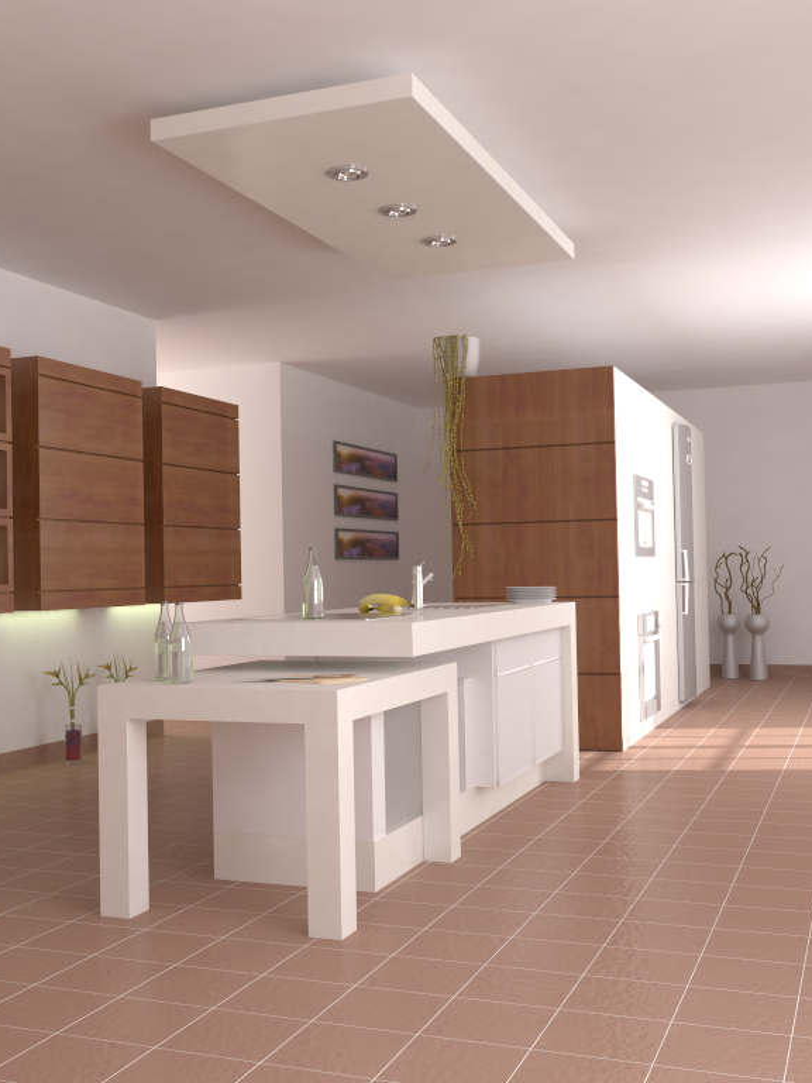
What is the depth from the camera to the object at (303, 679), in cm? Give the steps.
Edge pixels: (262, 682), (361, 675)
Physical size across the line of sight ≈ 28.2 cm
Size in the image = √((361 − 262)² + (682 − 675)²) = 99 px
Focal length ≈ 1250 px
Distance = focal length × physical size / size in the image = 1250 × 28.2 / 99 = 356.1 cm
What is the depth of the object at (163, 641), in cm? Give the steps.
Edge pixels: (164, 601), (159, 680)
Physical size across the line of sight ≈ 23.2 cm
Size in the image = √((164 − 159)² + (680 − 601)²) = 79 px
Distance = focal length × physical size / size in the image = 1250 × 23.2 / 79 = 367.1 cm
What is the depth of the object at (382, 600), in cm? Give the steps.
Edge pixels: (358, 608), (409, 602)
Physical size across the line of sight ≈ 19.0 cm
Size in the image = √((409 − 358)² + (608 − 602)²) = 51 px
Distance = focal length × physical size / size in the image = 1250 × 19.0 / 51 = 465.7 cm
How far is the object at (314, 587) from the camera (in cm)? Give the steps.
Edge pixels: (313, 546), (313, 618)
Physical size across the line of sight ≈ 23.2 cm
Size in the image = 618 − 546 = 72 px
Distance = focal length × physical size / size in the image = 1250 × 23.2 / 72 = 402.8 cm
